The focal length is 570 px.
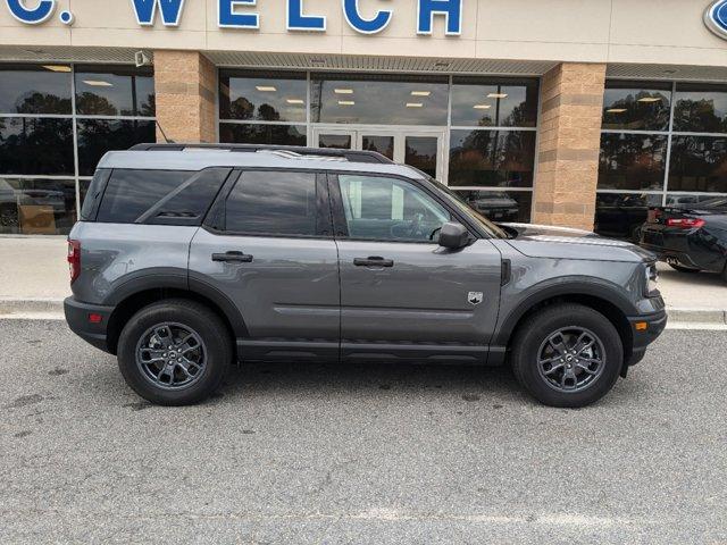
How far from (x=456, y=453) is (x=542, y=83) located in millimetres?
10976

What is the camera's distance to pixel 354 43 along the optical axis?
10.9m

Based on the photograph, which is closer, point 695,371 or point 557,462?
point 557,462

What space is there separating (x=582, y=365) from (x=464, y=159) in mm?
9355

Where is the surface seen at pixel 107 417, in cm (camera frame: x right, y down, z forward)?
(-185, 105, 413)

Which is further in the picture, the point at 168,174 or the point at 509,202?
the point at 509,202

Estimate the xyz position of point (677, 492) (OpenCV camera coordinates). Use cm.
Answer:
(176, 123, 320)

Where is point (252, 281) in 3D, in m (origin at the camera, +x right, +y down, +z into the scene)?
(-0.81, 0.06, 4.19)

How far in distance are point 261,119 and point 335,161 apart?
9.11 m

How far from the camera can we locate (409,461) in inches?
139

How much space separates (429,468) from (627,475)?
1.17 meters

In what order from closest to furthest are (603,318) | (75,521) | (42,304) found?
(75,521)
(603,318)
(42,304)

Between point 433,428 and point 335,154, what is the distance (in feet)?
7.44

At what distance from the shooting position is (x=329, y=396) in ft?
15.0

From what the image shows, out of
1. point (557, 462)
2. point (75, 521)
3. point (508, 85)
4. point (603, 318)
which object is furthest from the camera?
point (508, 85)

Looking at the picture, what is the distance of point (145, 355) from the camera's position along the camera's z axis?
14.1 ft

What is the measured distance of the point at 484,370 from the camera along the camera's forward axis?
5211 millimetres

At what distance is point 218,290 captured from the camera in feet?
13.8

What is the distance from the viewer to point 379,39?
10.9 m

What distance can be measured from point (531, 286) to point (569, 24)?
873cm

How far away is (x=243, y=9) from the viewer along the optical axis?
34.9 feet

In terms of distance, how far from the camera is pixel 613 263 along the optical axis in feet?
13.9

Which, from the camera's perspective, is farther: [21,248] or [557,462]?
[21,248]
